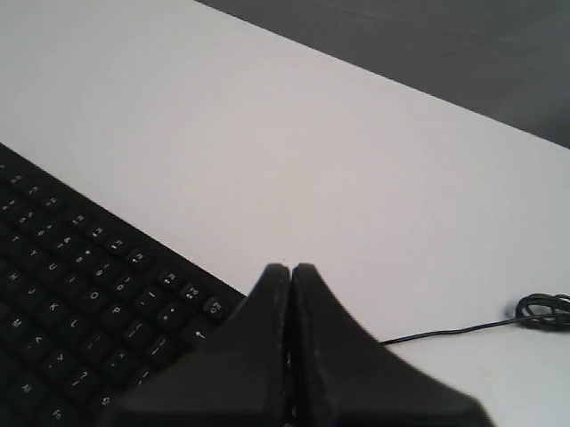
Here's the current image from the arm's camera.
jaw tip to the coil seen at [543, 311] distance	30.4 cm
